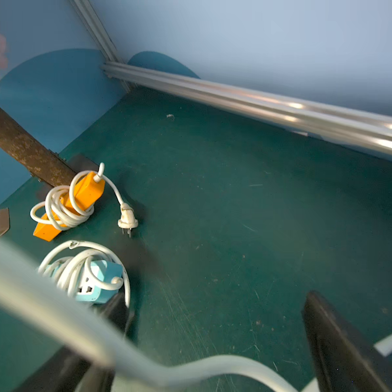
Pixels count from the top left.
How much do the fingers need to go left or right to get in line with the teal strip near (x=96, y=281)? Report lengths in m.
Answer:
left: 0.155 m
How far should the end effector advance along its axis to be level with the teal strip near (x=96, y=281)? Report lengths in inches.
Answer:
5.8 in
